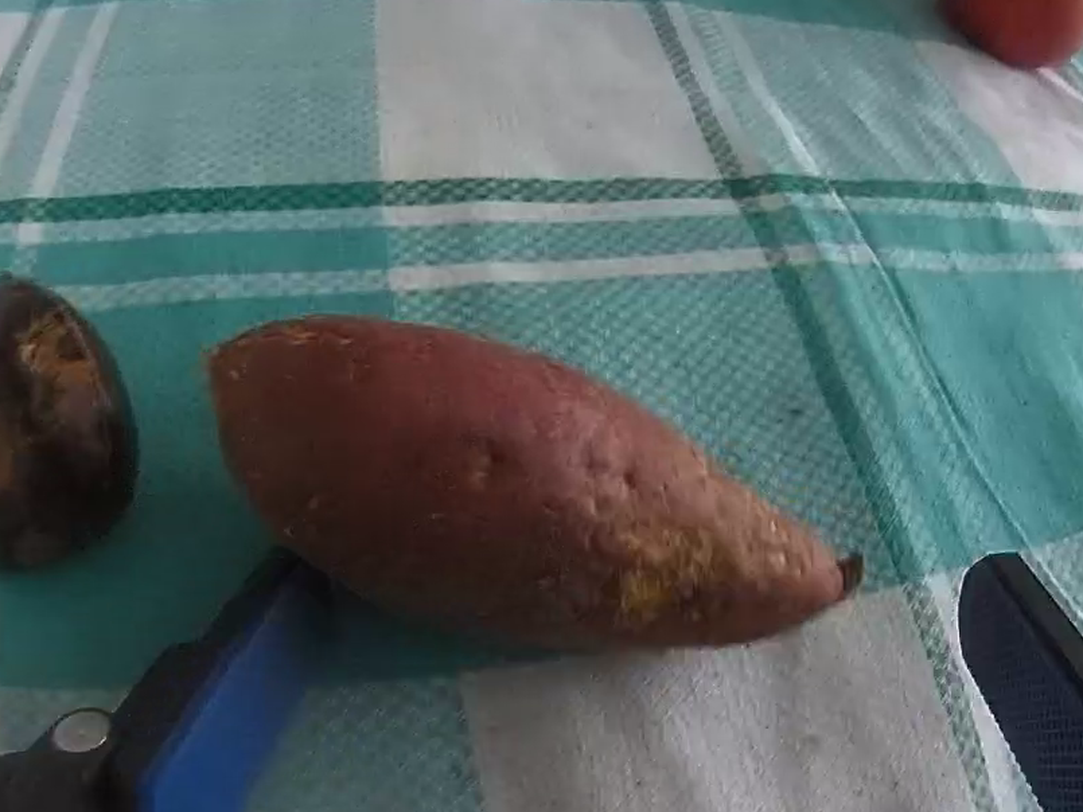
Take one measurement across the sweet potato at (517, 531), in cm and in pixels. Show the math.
Real size ≈ 3.6 cm
Opposite edges: (492, 635), (559, 365)
Size in the image = sqrt((559 - 492)^2 + (635 - 365)^2) = 278 px
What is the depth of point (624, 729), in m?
0.113
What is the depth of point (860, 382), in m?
0.164
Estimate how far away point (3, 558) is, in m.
0.092
